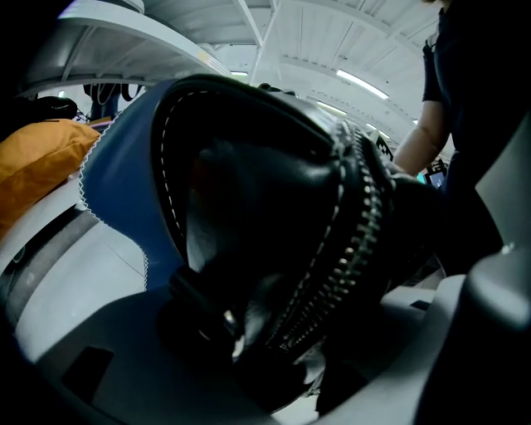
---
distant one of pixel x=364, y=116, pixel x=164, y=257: pixel x=364, y=116
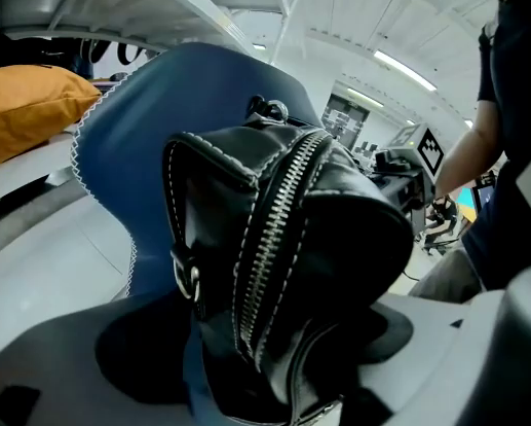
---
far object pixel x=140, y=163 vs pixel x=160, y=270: pixel x=160, y=270
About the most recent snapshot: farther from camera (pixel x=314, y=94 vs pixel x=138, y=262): pixel x=314, y=94
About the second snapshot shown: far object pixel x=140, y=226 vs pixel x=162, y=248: pixel x=162, y=248
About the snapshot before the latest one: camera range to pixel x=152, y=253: 24 cm
